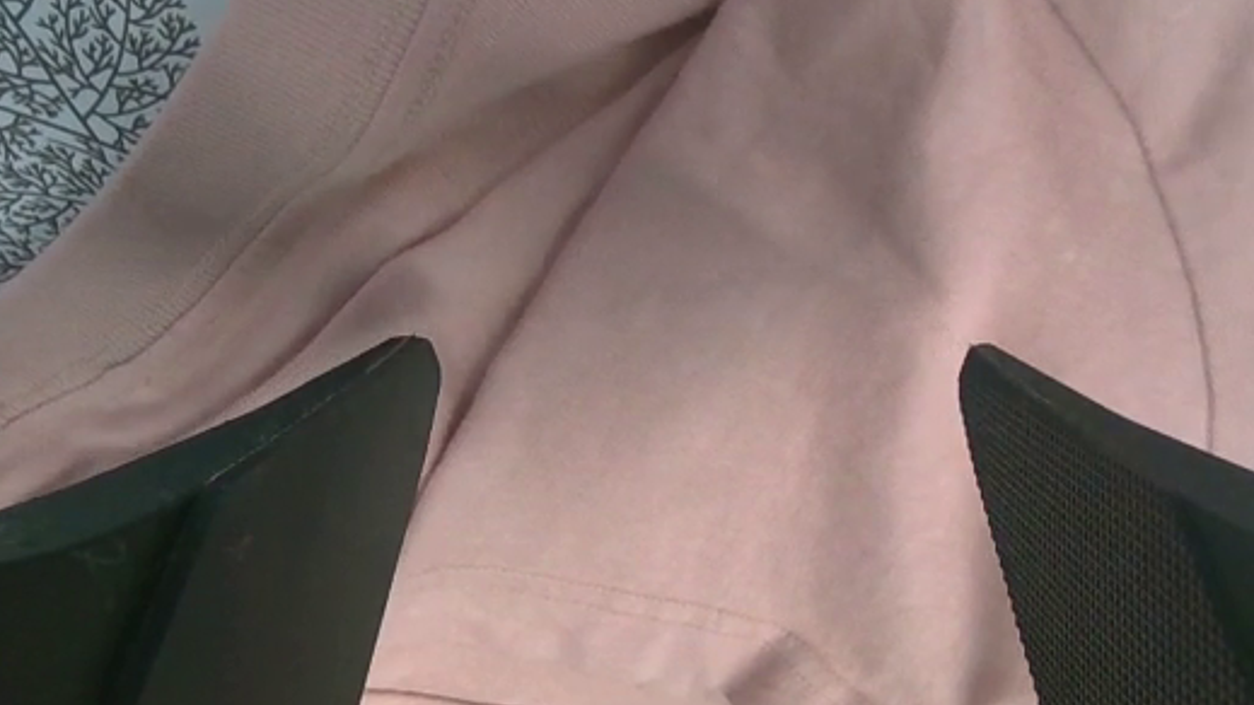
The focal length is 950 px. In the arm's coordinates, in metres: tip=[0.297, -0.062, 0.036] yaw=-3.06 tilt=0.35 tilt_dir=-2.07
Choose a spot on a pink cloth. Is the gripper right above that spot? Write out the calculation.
Pink cloth: pixel (726, 42)
Going straight down, the gripper lands at: (671, 302)
Error right in the image ≈ 0.010 m
Error up in the image ≈ 0.044 m
Image right, in the arm's axes = (cos(yaw), sin(yaw)) = (cos(-3.06), sin(-3.06)) = (-0.997, -0.082)
Image up, in the arm's axes = (-sin(yaw), cos(yaw)) = (0.082, -0.997)
Move = error right * image right + error up * image up = 0.010 * (-0.997, -0.082) + 0.044 * (0.082, -0.997) = (-0.006, -0.045) m
New position = tip + move = (0.297, -0.062) + (-0.006, -0.045) = (0.291, -0.107) m
Distance to move = sqrt((-0.006)^2 + (-0.045)^2) = 0.045 m
Lined up (within 0.02 m)? 0.045 >= 0.02, so no
